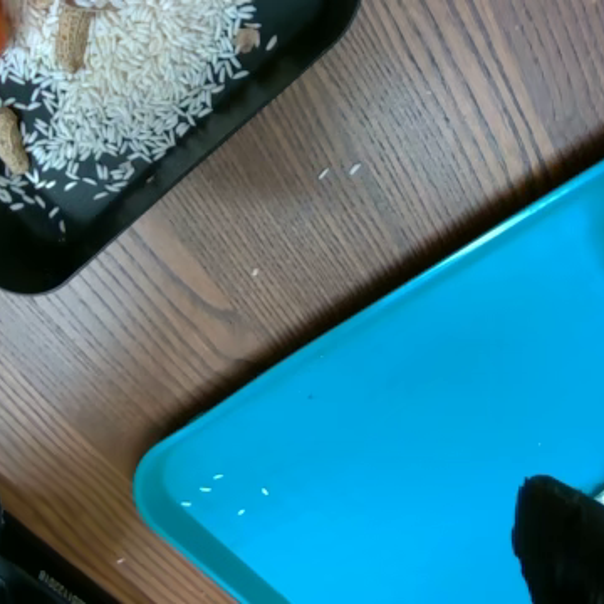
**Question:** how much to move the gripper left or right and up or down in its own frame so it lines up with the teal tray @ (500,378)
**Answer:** right: 127 mm; down: 88 mm

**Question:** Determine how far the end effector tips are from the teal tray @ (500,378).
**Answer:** around 228 mm

